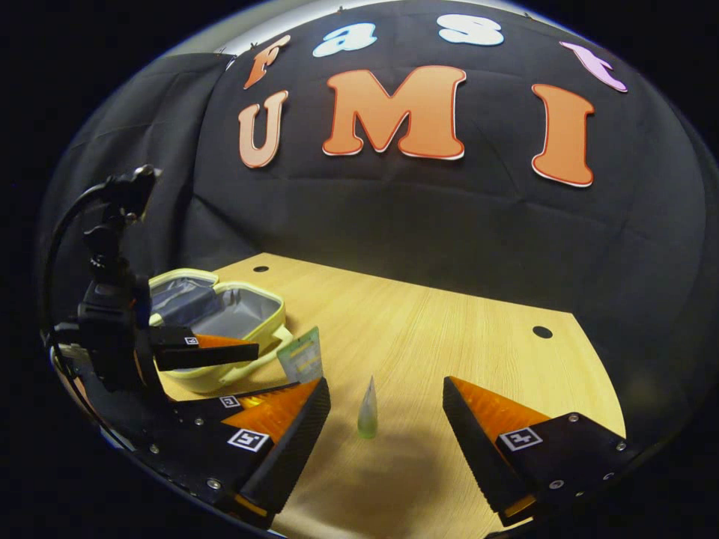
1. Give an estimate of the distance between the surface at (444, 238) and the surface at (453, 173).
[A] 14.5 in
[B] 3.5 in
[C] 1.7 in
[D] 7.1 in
[D]
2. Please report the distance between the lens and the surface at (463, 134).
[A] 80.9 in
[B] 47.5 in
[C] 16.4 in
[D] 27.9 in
[C]
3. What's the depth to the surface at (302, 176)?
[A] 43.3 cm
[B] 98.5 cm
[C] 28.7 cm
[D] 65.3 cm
[D]
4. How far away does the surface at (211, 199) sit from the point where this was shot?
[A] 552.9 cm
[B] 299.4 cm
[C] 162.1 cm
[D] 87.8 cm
[D]
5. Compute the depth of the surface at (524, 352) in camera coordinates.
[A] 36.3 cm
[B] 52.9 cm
[A]
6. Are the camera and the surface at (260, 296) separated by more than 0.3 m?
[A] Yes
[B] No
[A]
